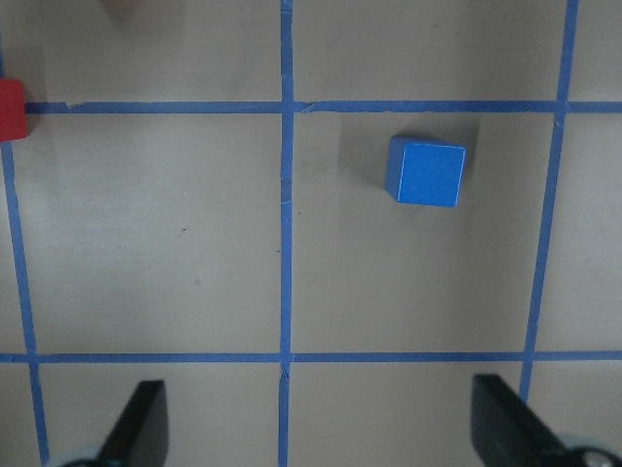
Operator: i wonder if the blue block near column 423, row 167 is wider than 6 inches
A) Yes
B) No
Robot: B
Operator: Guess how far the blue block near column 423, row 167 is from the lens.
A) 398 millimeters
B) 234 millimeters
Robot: A
